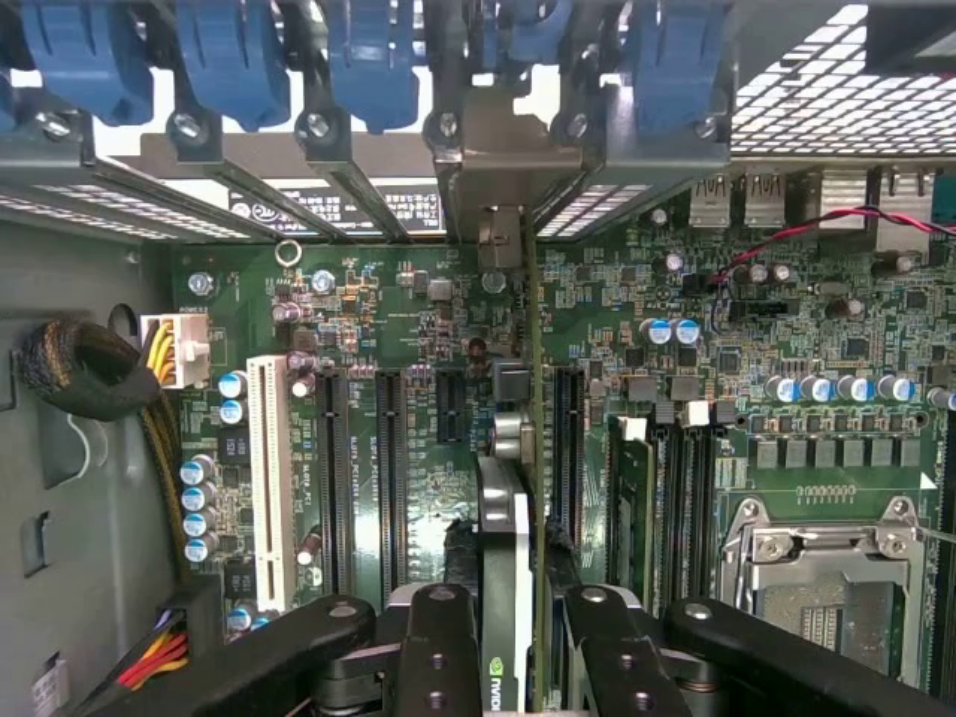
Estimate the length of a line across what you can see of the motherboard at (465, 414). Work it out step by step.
True size ≈ 27.4 cm
Edges: (181, 392), (945, 452)
Apparent size = √((945 - 181)² + (452 - 392)²) = 766 px
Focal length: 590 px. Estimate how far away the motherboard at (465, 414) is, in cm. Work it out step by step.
Distance = focal length × true size / apparent size = 590 × 27.4 / 766 = 21.1 cm
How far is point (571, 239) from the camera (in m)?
0.198
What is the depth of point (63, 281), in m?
0.157
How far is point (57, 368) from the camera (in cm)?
13.9
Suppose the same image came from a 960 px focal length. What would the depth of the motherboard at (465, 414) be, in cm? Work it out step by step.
Distance = focal length × true size / apparent size = 960 × 27.4 / 766 = 34.3 cm
